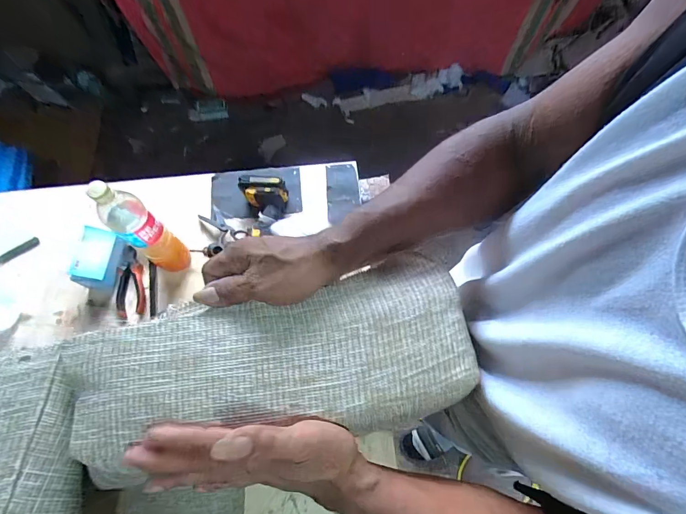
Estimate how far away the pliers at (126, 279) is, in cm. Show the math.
Edges: (127, 247), (127, 320)
Real size across the line of sight ≈ 16.7 cm
Apparent size = 320 - 247 = 73 px
Focal length ≈ 360 px
Distance = focal length × real size / apparent size = 360 × 16.7 / 73 = 82.4 cm
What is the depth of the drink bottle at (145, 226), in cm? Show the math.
Edges: (88, 185), (190, 266)
Real size across the line of sight ≈ 26.5 cm
Apparent size = √((190 - 88)² + (266 - 185)²) = 130 px
Distance = focal length × real size / apparent size = 360 × 26.5 / 130 = 73.4 cm
